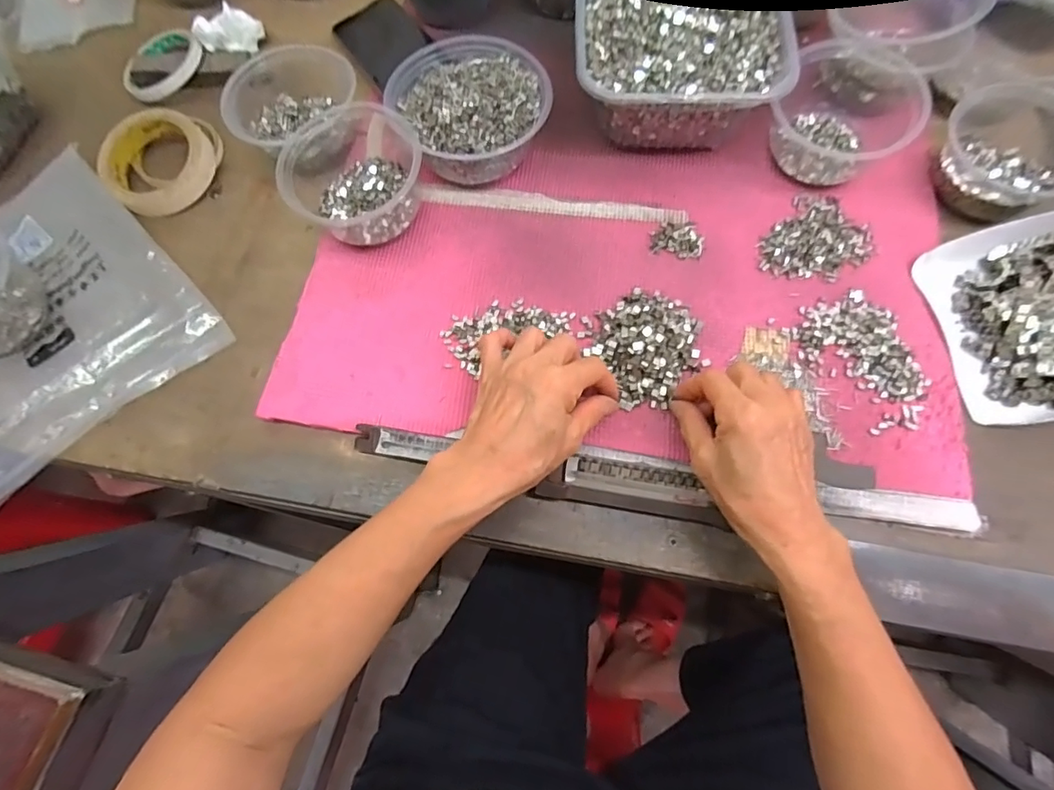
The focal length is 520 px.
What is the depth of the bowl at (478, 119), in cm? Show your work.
Opposite edges: (383, 101), (553, 101)
True size ≈ 15.1 cm
Apparent size = 553 - 383 = 170 px
Distance = focal length × true size / apparent size = 520 × 15.1 / 170 = 46.2 cm
